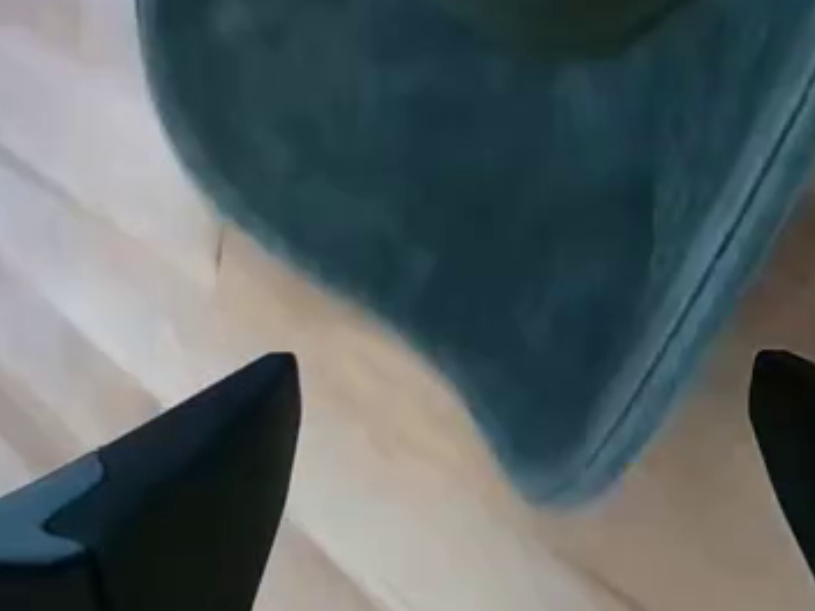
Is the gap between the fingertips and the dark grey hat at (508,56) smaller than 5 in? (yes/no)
Yes.
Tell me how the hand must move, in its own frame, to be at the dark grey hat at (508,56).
0.1 in to the left, 1.7 in up, 2.5 in forward.
